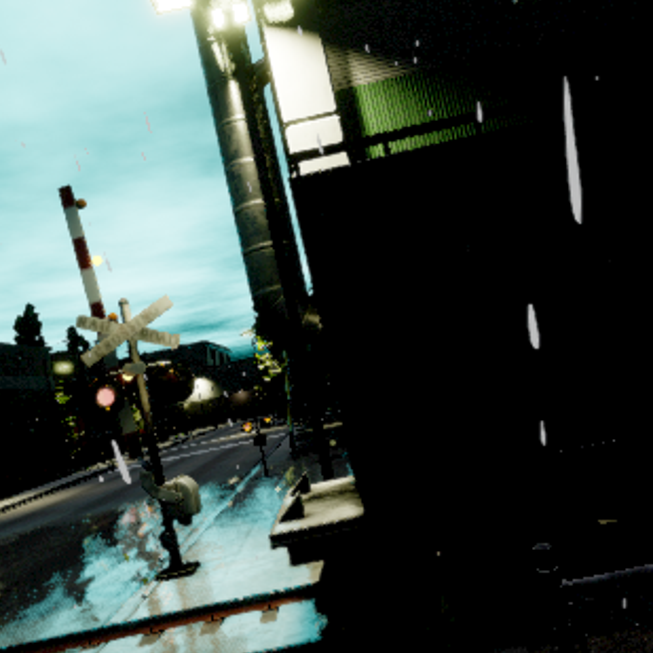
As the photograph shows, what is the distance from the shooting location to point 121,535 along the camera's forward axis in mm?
19711

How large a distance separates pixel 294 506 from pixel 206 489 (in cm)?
2099

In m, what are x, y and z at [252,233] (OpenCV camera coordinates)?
(-1.43, -1.76, 12.83)

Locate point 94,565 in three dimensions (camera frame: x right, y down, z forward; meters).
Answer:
(-5.69, 5.80, 16.06)

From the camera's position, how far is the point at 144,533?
63.0ft

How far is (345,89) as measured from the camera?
483 inches

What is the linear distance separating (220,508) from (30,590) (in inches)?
224

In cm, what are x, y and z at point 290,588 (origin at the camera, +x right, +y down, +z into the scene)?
(-50, 354, 901)

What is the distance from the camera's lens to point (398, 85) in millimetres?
12284

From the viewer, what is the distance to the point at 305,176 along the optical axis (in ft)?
22.5

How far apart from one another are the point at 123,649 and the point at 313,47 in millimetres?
10098

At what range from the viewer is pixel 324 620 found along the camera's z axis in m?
8.18

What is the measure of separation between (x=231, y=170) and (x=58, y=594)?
9.39 metres

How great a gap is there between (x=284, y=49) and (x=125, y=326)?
573 centimetres

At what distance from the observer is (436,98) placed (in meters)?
12.3

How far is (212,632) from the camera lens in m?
8.54

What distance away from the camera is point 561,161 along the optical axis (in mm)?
6907
